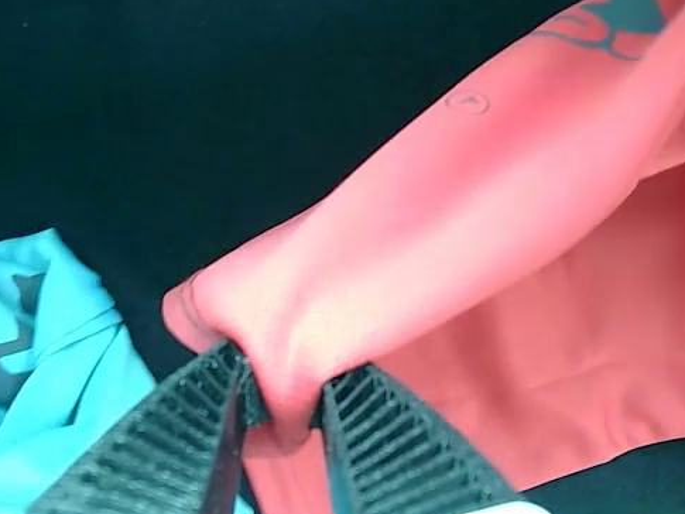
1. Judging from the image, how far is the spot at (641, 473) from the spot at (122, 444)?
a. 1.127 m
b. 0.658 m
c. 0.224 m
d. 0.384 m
c.
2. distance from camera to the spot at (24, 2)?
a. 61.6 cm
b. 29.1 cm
b.
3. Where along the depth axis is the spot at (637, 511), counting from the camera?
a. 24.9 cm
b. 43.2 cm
a.
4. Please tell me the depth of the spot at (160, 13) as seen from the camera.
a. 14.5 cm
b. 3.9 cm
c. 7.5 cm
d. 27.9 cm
d.
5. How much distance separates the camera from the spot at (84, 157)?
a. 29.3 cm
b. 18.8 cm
a.
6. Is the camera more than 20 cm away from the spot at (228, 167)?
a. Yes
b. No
a.
